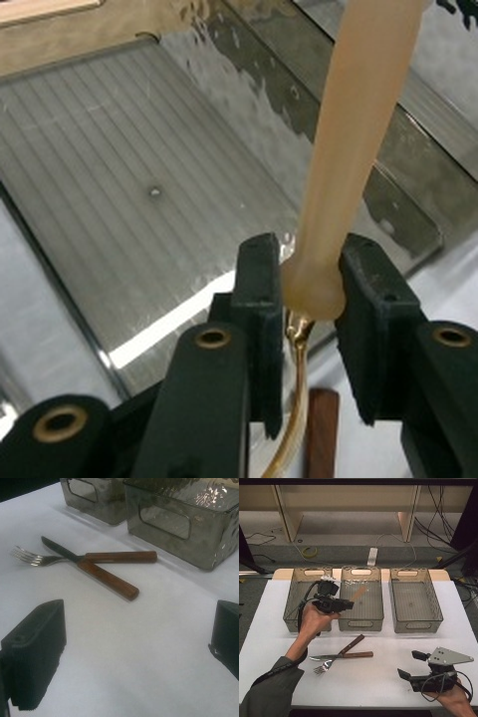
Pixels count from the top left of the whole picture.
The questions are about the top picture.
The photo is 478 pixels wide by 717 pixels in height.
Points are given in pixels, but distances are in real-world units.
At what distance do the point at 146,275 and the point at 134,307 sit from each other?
0.74 inches

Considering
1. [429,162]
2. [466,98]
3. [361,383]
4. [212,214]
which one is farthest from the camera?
[466,98]

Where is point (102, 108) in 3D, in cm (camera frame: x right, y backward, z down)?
(-8.9, -29.0, -8.6)

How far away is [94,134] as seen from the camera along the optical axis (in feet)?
0.92

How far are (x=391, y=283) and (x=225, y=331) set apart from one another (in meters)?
0.03

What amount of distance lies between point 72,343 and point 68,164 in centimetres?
10.8

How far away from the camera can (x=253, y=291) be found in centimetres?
8.1

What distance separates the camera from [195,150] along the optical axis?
288 millimetres

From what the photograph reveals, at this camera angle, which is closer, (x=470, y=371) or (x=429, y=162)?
(x=470, y=371)

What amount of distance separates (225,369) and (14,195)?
225 millimetres

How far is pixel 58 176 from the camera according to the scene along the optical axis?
0.851 feet

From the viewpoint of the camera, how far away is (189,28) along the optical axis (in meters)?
0.29

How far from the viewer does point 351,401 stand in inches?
9.02

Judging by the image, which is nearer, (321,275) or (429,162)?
(321,275)

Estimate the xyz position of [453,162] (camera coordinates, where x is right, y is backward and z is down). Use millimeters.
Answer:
(115, -224, -41)

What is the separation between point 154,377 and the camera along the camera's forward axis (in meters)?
0.21

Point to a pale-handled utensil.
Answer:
(351, 130)

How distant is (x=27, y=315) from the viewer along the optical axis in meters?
0.22
